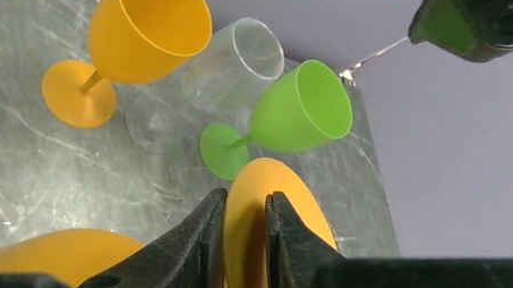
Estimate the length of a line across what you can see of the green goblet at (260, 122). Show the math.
Actual size ≈ 18.3 cm
Opposite edges: (200, 146), (346, 90)
Size in pixels = √((346 - 200)² + (146 - 90)²) = 156 px
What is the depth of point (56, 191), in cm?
39.8
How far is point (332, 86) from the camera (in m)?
0.472
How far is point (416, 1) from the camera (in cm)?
67.4
